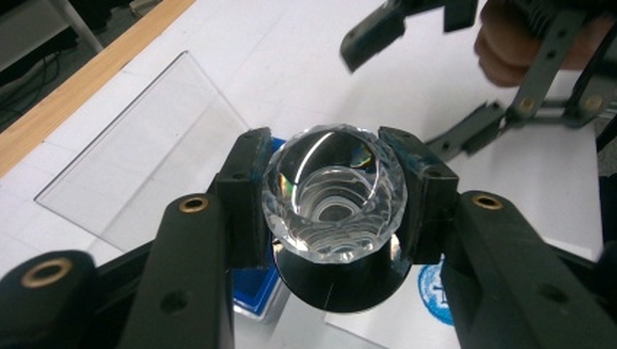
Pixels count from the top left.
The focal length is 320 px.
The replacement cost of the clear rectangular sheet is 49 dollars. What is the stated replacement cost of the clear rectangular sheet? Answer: The stated replacement cost is 49 dollars.
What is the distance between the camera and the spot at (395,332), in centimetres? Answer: 19 cm
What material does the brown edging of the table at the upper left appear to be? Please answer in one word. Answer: Wood
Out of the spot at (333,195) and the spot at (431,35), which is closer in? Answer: the spot at (333,195)
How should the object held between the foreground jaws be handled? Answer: It should be gripped gently and steadily so that it is neither dropped nor scratched.
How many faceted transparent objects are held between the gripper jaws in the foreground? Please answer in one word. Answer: One
